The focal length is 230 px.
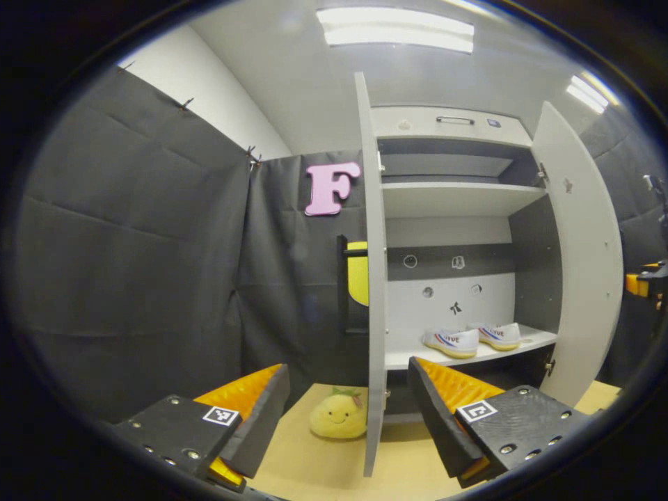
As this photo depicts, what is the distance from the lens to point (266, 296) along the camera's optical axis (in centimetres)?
106.4

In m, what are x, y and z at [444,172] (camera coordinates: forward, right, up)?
(0.709, 0.406, 0.330)

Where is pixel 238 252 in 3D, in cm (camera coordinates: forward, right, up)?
(110.7, -50.9, -1.4)

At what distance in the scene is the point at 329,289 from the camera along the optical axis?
1.043m

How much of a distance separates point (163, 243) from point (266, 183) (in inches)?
28.88

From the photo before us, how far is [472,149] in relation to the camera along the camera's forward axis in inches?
20.19

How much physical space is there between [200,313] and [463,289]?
1.061 metres

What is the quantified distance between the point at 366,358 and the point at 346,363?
10.5 centimetres

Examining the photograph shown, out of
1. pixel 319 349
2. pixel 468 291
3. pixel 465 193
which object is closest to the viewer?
pixel 465 193

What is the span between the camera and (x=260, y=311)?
41.30 inches

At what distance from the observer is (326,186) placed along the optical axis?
1.180 meters

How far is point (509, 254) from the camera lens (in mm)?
664

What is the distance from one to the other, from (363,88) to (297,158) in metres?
1.074

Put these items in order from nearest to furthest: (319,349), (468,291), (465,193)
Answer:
1. (465,193)
2. (468,291)
3. (319,349)

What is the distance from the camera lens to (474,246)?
71.7 cm

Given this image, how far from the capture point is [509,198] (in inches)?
19.57

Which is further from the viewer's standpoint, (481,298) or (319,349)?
(319,349)

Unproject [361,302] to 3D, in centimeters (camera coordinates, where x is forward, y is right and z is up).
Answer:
(99.9, 12.6, -27.3)

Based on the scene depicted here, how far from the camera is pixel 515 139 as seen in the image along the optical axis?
41.9 centimetres

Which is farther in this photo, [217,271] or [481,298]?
[217,271]

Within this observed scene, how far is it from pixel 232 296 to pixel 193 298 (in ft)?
0.857

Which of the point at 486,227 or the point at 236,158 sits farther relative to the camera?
the point at 236,158

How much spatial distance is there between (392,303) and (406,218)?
36.3 cm
